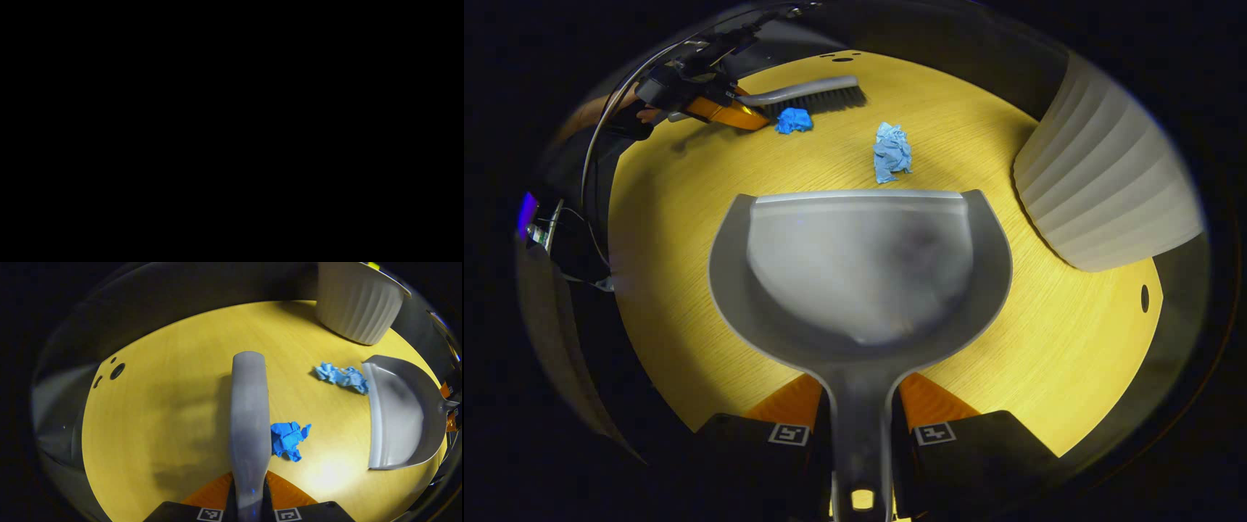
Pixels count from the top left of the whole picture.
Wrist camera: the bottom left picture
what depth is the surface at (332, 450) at about 122 mm
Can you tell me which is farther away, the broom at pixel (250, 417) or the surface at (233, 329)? the surface at (233, 329)
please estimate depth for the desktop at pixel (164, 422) about 183 mm
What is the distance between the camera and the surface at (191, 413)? about 182 mm
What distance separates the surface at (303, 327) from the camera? about 254 mm
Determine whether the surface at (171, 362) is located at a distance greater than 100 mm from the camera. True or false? true
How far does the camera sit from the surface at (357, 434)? about 122 mm
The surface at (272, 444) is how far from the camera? about 125 mm
